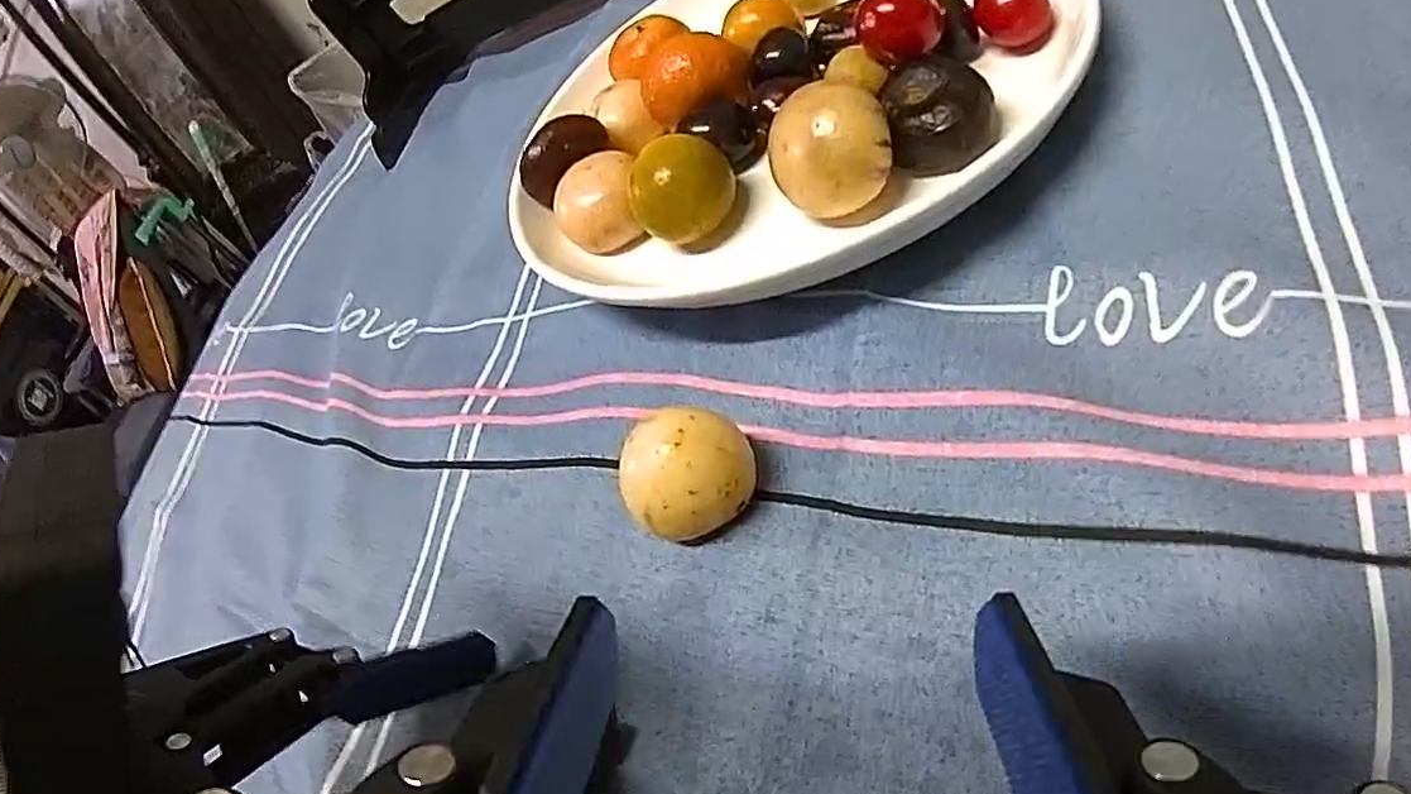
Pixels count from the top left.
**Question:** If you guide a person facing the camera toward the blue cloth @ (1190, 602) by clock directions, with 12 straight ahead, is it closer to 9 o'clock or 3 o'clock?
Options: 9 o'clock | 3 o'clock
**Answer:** 9 o'clock

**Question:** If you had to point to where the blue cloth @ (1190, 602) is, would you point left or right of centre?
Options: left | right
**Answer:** right

